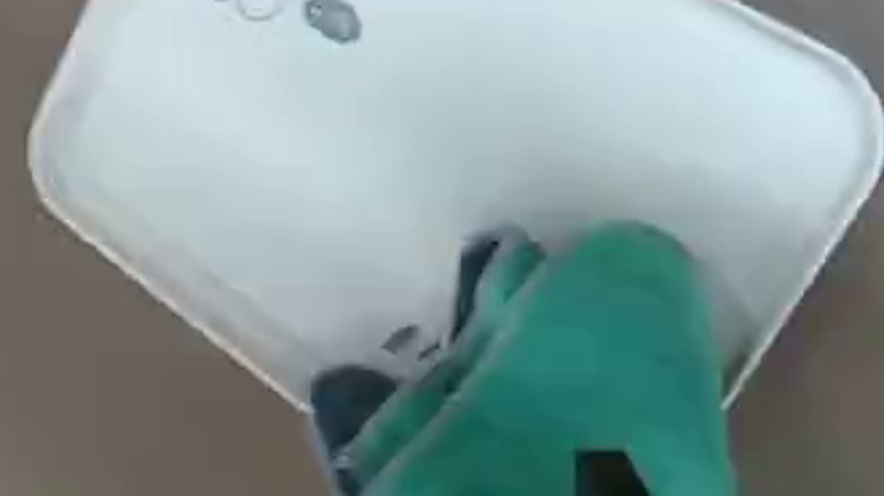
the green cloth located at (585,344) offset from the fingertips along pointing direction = 18.8 centimeters
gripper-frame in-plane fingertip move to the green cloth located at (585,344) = right: 9.2 centimeters and down: 5.1 centimeters
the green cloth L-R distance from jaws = right: 9.2 centimeters
